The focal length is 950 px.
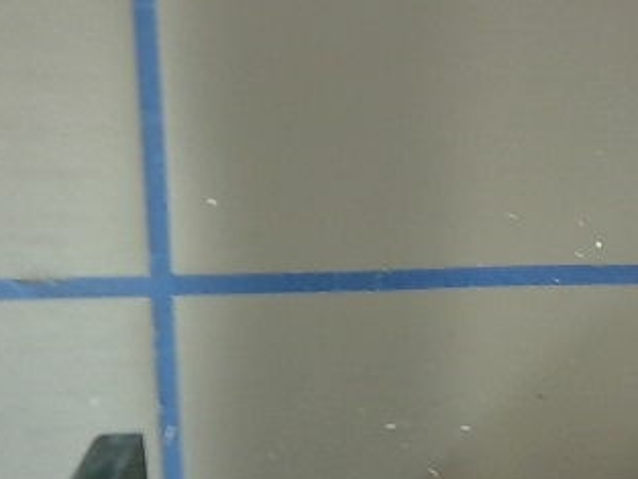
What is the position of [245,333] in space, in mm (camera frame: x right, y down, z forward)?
(-32, 40, 416)

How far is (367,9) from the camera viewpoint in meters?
0.364

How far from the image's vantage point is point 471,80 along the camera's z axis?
1.234ft

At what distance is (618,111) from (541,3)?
5.6cm

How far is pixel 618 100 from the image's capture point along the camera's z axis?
382 millimetres

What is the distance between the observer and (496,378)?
1.408ft

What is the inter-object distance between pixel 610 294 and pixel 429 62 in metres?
0.134

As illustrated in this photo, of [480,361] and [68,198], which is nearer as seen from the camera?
[68,198]

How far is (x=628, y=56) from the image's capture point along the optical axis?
1.229 feet

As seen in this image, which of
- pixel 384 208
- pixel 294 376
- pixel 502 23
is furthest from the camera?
pixel 294 376

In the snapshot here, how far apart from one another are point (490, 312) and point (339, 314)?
0.066m

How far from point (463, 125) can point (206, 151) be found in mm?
104

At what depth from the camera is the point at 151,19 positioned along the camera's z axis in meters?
0.363

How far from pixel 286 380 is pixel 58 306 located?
0.103 m

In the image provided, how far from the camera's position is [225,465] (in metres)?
0.440

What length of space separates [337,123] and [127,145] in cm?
8.4

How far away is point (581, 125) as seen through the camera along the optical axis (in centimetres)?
38.5

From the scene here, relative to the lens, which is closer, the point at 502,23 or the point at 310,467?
the point at 502,23

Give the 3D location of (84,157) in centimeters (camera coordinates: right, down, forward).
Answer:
(-9.3, -3.3, 38.3)

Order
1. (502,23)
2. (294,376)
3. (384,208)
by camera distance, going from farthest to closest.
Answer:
(294,376), (384,208), (502,23)

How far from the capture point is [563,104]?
382mm

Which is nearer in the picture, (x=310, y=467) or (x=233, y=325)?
(x=233, y=325)

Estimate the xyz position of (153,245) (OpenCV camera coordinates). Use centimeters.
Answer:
(-6.8, 0.2, 39.8)
